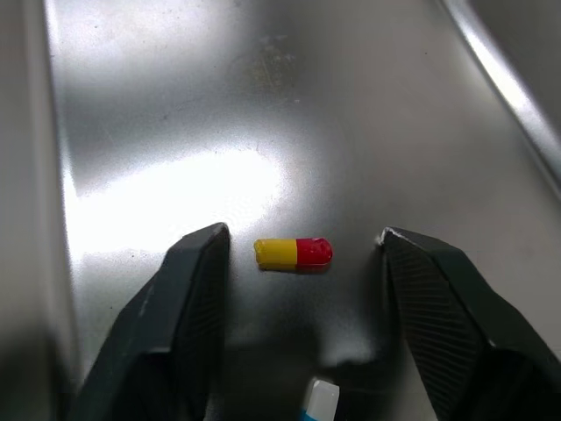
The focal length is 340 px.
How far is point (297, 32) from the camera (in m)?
0.134
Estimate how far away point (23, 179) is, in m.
0.106
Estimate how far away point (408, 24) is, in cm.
14.1
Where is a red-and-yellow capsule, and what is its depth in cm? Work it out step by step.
Pixel: (275, 253)
Opposite edges: (256, 254), (331, 253)
Size in pixels = √((331 - 256)² + (254 - 253)²) = 75 px
Actual size ≈ 2.2 cm
Distance from the camera = focal length · actual size / size in pixels = 340 · 2.2 / 75 = 10.0 cm
